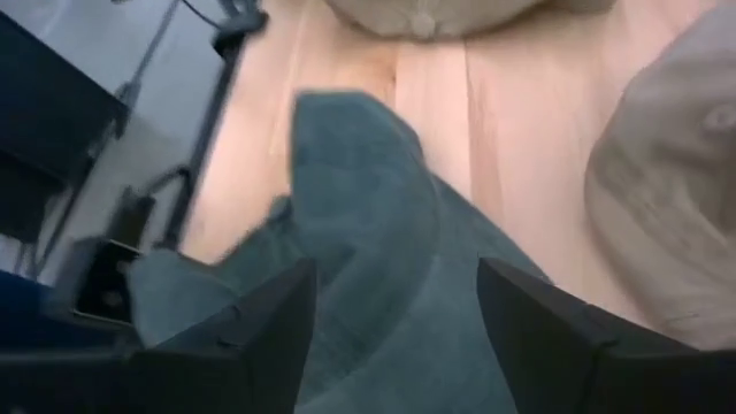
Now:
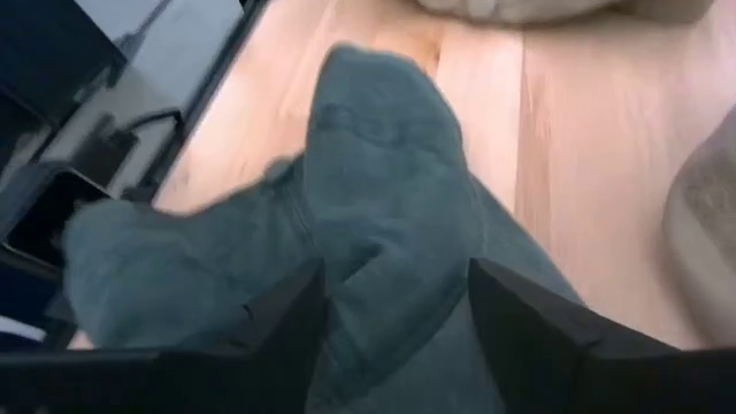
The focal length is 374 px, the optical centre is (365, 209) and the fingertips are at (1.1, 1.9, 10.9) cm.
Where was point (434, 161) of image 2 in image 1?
[393, 173]
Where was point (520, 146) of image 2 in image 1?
[472, 147]
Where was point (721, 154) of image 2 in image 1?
[614, 140]
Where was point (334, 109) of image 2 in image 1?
[307, 148]
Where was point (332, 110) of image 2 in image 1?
[306, 149]
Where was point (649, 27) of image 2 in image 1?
[573, 17]
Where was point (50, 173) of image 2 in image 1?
[94, 248]
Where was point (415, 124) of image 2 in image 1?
[374, 146]
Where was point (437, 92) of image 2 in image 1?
[392, 114]
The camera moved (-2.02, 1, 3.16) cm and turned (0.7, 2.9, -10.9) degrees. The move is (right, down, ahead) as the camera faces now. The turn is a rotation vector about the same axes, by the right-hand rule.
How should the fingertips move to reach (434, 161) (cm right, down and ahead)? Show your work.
Same point in image 1: (393, 173)
Lens distortion: small
Without the rotation = (393, 173) rotated by (-0.7, -2.9, 10.9) degrees = (380, 182)
Shift in x = 380 - 434 = -54 px
Pixels from centre = 380 - 365 = 15 px
Depth = (focal length × move right - pixels from centre × move ahead) / shift = (374 × (-2.02) - 15 × 3.16) / (-54) = (-755.48 - 47.4) / (-54) = -802.88 / (-54) = 14.9 cm
Right of the camera = (x - centre x) × depth / focal length = (434 - 365) × 14.9 / 374 = 2.7 cm
Down from the camera = (y - centre y) × depth / focal length = (161 - 209) × 14.9 / 374 = -1.9 cm
From the fingertips = (right, down, depth) - fingertips = (2.7, -1.9, 14.9) - (1.1, 1.9, 10.9) = (1.6, -3.8, 4.0) cm
Would the fingertips close on that exact spot? no
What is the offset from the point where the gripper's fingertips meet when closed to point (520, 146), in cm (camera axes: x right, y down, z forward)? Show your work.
Same point in image 1: (472, 147)
Lens distortion: small
Without the rotation = (472, 147) rotated by (-0.7, -2.9, 10.9) degrees = (461, 172)
Shift in x = 461 - 520 = -59 px
Pixels from centre = 461 - 365 = 96 px
Depth = (focal length × move right - pixels from centre × move ahead) / shift = (374 × (-2.02) - 96 × 3.16) / (-59) = (-755.48 - 303.36) / (-59) = -1058.84 / (-59) = 17.9 cm
Right of the camera = (x - centre x) × depth / focal length = (520 - 365) × 17.9 / 374 = 7.4 cm
Down from the camera = (y - centre y) × depth / focal length = (146 - 209) × 17.9 / 374 = -3.0 cm
From the fingertips = (right, down, depth) - fingertips = (7.4, -3.0, 17.9) - (1.1, 1.9, 10.9) = (6.3, -4.9, 7.0) cm
Would the fingertips close on that exact spot? no
